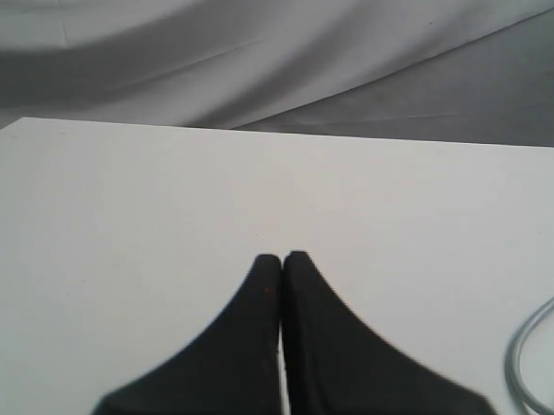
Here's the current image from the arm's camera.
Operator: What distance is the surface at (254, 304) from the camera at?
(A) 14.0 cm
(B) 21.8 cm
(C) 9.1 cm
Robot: (C) 9.1 cm
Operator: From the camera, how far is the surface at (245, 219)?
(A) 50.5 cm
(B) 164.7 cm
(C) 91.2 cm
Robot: (A) 50.5 cm
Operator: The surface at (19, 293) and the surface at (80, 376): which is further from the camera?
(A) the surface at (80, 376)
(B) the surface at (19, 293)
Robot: (B) the surface at (19, 293)
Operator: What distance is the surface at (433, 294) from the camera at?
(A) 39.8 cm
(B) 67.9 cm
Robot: (A) 39.8 cm
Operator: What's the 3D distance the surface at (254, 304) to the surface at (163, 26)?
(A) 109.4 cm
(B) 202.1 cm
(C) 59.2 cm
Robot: (A) 109.4 cm
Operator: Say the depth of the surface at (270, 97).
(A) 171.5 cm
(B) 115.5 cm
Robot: (B) 115.5 cm
